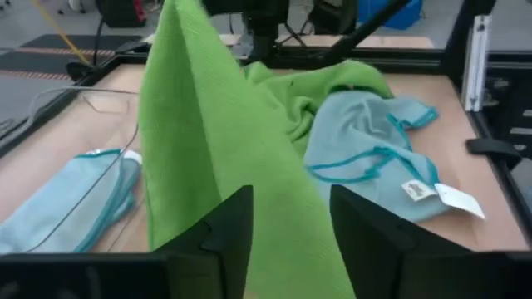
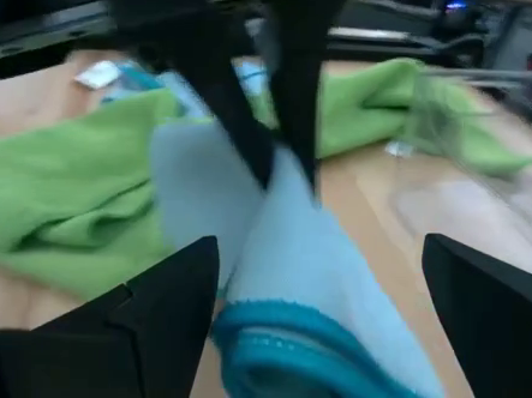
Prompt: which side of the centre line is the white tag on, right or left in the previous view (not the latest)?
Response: right

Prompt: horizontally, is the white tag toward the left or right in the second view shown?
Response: left

